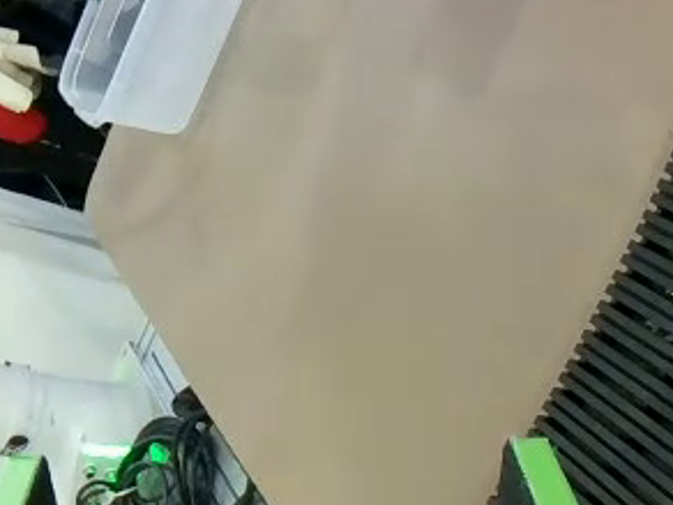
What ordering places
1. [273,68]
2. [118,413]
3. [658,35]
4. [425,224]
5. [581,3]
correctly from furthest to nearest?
[118,413], [273,68], [425,224], [581,3], [658,35]

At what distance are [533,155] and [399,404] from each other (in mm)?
169

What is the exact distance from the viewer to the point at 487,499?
428 mm

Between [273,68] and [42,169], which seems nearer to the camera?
[273,68]

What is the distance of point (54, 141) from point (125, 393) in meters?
1.33

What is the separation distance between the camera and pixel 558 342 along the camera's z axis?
420mm

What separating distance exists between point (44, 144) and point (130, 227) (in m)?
1.42

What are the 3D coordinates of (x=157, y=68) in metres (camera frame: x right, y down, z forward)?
(-0.173, -0.180, 0.785)

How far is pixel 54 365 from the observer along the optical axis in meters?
2.08

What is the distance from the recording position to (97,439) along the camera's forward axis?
98.9cm

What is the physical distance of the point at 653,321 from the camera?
0.36 meters

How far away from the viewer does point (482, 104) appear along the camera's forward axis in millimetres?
511

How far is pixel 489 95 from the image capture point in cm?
50.6

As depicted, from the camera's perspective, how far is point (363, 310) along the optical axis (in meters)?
0.56

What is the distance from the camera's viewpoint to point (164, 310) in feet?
2.58

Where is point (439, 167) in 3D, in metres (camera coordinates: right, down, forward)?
(0.066, -0.054, 0.530)

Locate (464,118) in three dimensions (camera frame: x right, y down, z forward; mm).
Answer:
(82, -84, 521)

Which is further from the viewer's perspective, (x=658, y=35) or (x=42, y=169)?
(x=42, y=169)

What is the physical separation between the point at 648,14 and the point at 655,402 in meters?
0.21

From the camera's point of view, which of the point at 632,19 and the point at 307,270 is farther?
the point at 307,270

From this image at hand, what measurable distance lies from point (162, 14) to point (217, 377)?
13.65 inches

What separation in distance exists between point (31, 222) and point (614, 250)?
6.721 feet

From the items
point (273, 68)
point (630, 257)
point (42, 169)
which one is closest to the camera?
point (630, 257)
